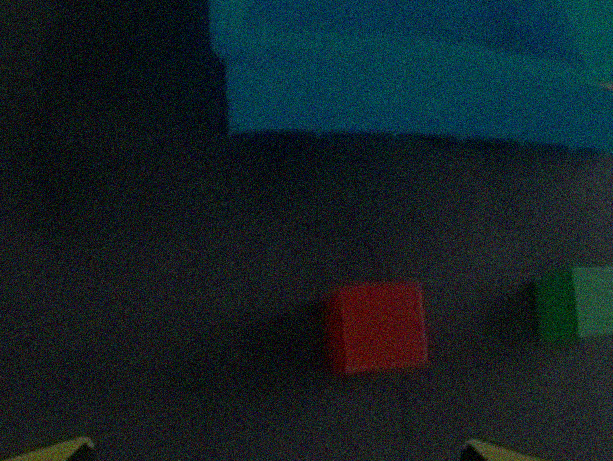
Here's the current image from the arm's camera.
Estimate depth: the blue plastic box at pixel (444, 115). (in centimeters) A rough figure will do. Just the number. 20
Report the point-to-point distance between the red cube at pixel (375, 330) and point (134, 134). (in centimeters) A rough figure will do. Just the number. 13
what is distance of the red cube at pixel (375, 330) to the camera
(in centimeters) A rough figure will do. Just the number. 17
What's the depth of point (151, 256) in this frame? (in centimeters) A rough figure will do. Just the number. 19
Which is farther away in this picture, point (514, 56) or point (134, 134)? point (134, 134)
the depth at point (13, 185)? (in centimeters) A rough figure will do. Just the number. 19
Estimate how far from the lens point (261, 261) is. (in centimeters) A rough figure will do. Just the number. 20
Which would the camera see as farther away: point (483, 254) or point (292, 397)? point (483, 254)
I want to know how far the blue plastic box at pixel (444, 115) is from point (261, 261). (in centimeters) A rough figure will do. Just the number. 10
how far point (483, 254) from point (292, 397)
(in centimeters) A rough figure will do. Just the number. 10
